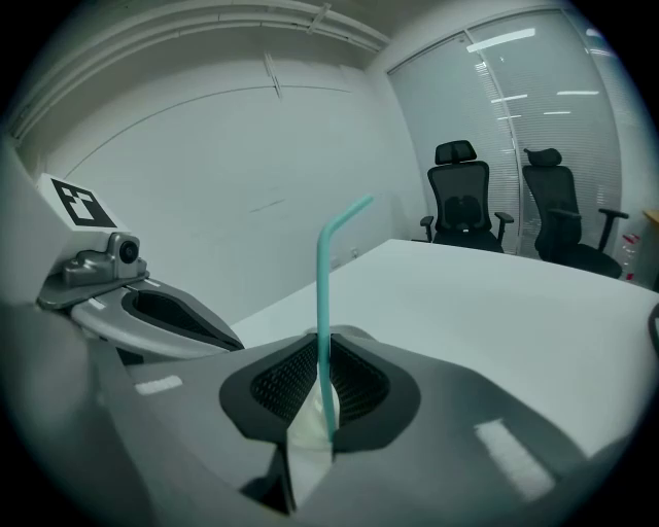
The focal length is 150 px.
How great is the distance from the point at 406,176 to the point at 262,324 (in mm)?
2150

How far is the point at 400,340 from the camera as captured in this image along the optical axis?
0.586 ft

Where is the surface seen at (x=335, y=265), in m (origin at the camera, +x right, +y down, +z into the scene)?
(0.054, 0.035, 1.458)

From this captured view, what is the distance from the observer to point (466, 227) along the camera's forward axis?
1019mm

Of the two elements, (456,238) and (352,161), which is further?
(352,161)

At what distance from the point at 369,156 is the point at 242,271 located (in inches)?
65.14

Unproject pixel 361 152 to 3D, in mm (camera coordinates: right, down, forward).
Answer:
(338, -1131, 1414)

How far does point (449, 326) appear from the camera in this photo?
0.164 metres

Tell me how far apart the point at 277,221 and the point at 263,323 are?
3.261 feet

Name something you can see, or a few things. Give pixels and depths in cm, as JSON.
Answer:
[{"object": "teal straw", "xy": [324, 299], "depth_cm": 10.5}]

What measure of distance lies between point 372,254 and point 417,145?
1.867 metres

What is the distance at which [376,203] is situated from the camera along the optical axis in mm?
1595

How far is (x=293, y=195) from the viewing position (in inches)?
46.38

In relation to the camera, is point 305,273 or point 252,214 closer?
point 252,214

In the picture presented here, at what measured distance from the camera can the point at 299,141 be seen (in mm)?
1111

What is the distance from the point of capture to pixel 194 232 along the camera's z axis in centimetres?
87.4

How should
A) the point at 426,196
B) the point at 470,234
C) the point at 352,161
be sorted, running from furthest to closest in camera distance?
1. the point at 426,196
2. the point at 352,161
3. the point at 470,234

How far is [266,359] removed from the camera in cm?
6.8
